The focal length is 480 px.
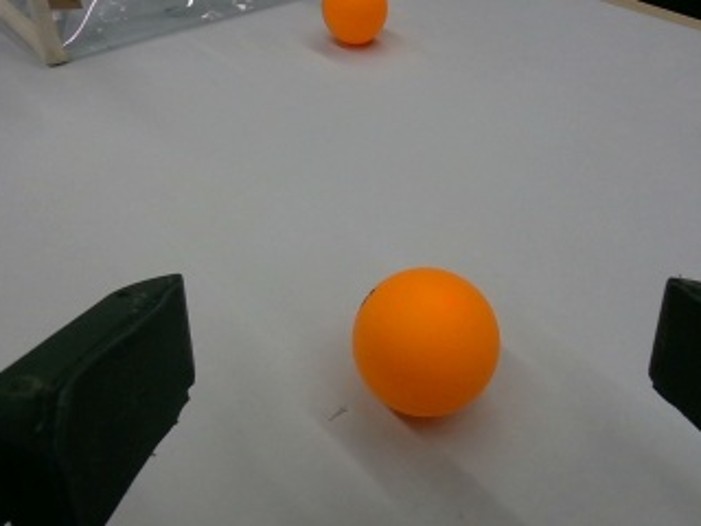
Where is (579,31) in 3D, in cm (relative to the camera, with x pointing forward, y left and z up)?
(32.2, -16.0, 16.2)

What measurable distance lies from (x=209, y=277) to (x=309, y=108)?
118mm

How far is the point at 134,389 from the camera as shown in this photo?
7.1 cm

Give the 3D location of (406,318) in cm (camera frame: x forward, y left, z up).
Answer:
(11.6, -1.4, -1.4)

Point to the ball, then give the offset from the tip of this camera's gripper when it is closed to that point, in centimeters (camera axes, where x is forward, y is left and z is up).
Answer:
(426, 340), offset (0.2, -0.2, -1.2)

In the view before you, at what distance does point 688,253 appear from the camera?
180mm

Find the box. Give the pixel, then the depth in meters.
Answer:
(49, 38), 0.269 meters

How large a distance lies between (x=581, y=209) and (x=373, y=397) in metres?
0.124

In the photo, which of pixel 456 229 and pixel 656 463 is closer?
pixel 656 463

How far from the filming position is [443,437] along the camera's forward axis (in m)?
0.132

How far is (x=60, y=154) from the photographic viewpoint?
0.220m

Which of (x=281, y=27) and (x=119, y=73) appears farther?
(x=281, y=27)

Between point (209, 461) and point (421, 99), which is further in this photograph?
point (421, 99)

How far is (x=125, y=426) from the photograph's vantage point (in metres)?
0.069

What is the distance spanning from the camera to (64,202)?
0.198 metres

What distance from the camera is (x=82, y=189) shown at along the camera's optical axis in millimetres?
204

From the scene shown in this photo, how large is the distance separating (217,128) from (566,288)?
174mm

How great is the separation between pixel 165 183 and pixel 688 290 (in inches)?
7.54

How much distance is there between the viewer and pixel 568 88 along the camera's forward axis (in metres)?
0.266
